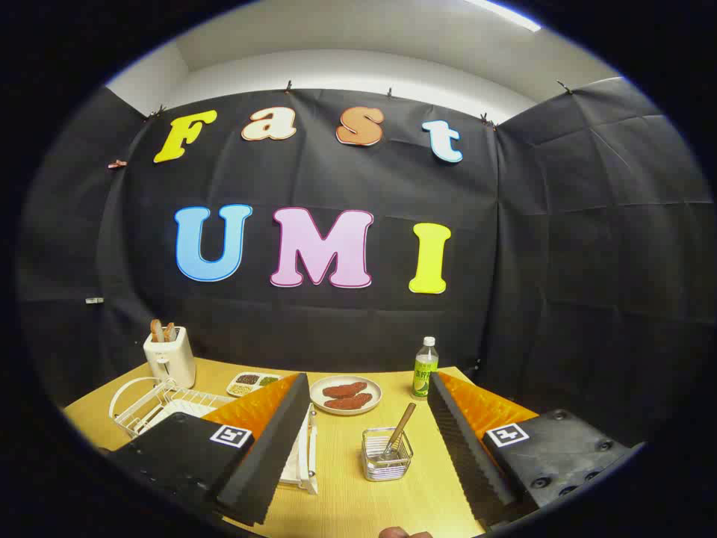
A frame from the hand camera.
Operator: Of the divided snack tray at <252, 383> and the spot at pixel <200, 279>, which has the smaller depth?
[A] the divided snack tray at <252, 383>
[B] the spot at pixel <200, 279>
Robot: A
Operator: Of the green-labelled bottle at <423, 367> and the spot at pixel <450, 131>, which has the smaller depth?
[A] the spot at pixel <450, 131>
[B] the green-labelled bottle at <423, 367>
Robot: B
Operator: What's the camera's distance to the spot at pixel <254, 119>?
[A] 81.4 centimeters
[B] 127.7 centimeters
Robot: A
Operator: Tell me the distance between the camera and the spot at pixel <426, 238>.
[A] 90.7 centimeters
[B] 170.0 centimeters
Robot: A
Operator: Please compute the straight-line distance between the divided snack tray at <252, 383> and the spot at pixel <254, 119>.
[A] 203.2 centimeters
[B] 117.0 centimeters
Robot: B
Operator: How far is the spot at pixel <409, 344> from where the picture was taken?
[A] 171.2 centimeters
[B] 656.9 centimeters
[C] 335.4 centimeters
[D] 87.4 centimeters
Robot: D
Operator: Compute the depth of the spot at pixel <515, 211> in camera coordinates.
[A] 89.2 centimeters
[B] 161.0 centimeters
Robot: A
